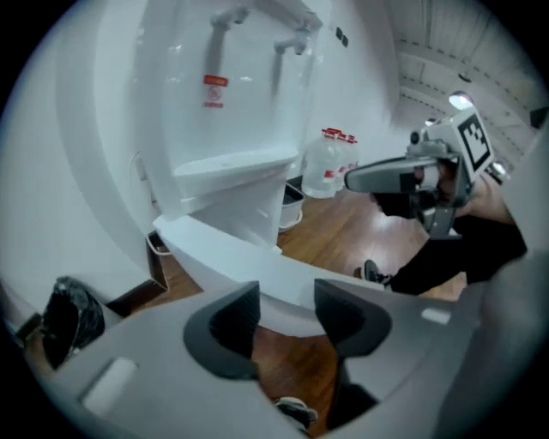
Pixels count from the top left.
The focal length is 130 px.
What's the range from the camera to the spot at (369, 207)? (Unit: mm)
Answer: 1003 millimetres.
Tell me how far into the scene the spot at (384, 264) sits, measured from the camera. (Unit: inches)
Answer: About 23 inches.
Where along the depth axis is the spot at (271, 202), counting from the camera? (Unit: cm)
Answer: Roughly 37 centimetres.
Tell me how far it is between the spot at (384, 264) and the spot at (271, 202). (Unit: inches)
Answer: Somewhere around 28 inches.
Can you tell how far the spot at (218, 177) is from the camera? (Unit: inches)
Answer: Its depth is about 6 inches.
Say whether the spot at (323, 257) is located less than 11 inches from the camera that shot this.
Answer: No
